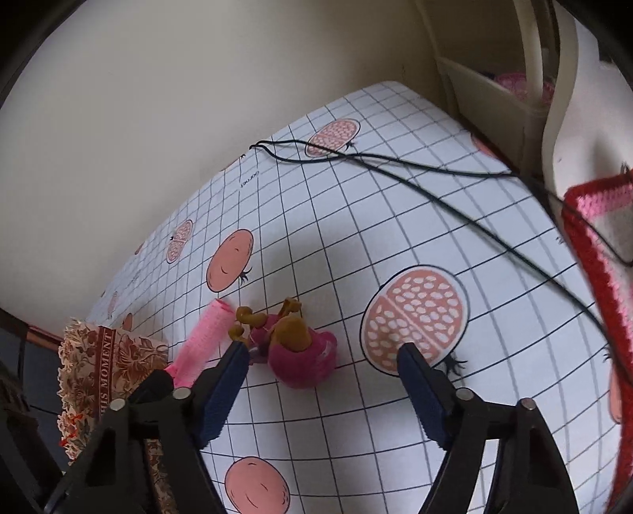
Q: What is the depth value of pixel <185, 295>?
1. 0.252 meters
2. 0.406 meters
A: 1
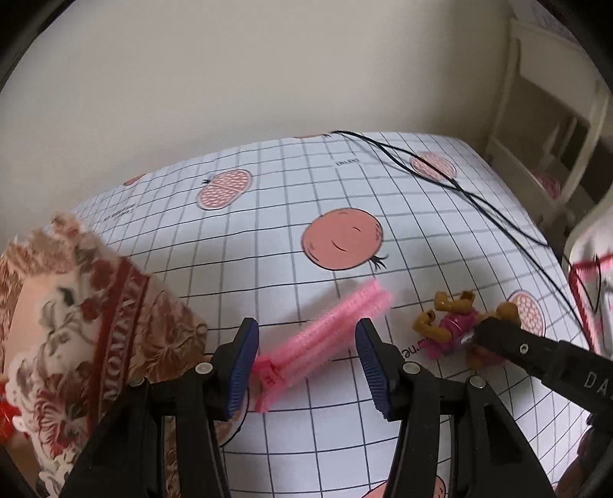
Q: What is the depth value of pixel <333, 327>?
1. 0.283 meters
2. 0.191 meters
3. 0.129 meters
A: 3
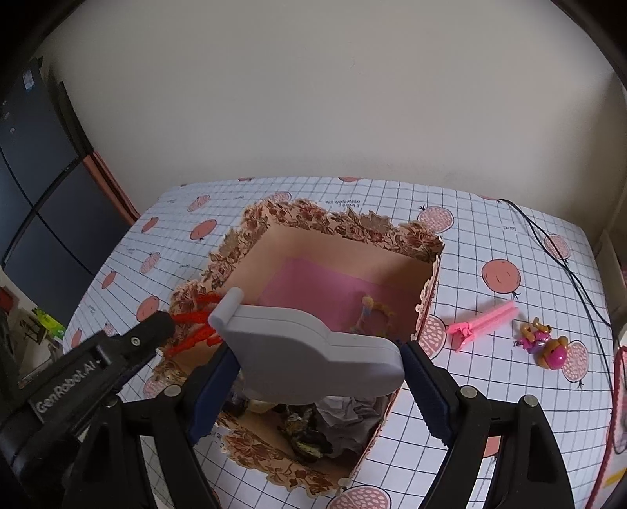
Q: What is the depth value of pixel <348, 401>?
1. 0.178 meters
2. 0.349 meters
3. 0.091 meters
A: 1
